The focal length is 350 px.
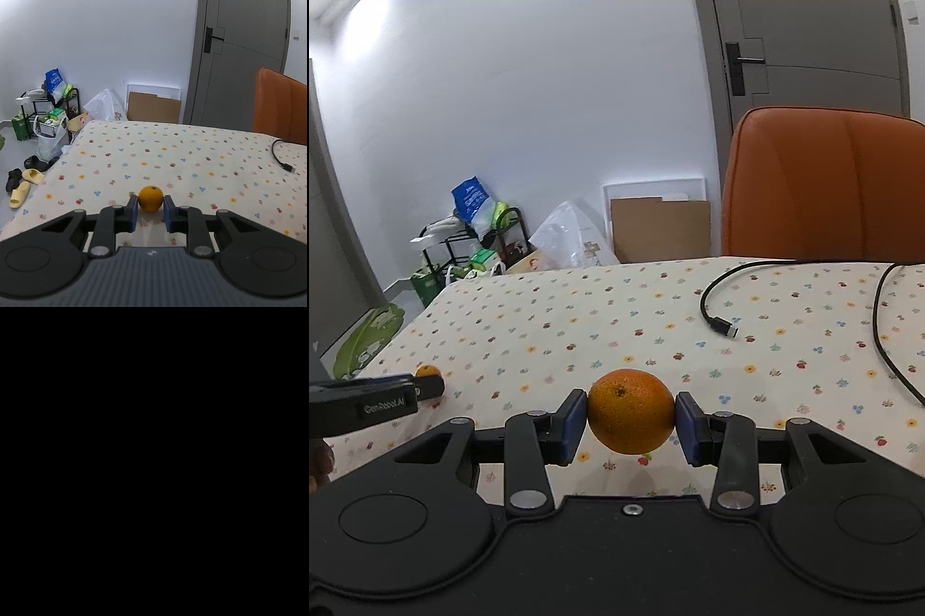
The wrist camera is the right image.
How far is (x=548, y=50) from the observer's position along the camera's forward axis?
120.8 centimetres

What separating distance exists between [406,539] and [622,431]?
0.087m

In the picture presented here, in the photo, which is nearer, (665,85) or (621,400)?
(621,400)

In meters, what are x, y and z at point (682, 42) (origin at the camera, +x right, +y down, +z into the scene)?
(0.240, -1.034, 1.076)

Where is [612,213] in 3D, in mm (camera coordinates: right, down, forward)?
(-21, -414, 1510)

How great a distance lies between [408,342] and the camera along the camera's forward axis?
0.337 m

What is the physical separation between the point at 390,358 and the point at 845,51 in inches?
63.71

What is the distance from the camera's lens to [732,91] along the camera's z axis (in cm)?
112.8

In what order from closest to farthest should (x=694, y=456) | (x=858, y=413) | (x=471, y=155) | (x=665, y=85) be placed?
(x=694, y=456) → (x=858, y=413) → (x=665, y=85) → (x=471, y=155)

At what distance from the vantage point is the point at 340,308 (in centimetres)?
196.1

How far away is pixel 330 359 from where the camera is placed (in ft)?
5.866

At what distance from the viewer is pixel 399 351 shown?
0.324m

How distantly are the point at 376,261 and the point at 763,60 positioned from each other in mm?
2655

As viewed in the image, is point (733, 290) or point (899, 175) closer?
point (733, 290)

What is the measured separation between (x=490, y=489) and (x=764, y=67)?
1471 millimetres

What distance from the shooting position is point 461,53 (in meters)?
1.277

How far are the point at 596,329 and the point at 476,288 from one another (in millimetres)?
205

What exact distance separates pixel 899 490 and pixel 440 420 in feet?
0.885

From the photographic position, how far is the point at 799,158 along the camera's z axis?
36.8cm

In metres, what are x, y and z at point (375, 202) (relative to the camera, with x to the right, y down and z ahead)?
(-1.663, -0.722, 1.937)

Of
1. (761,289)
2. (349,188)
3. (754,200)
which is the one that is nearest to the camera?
(761,289)

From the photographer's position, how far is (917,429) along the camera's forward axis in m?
0.141

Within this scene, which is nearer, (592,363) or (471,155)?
(592,363)
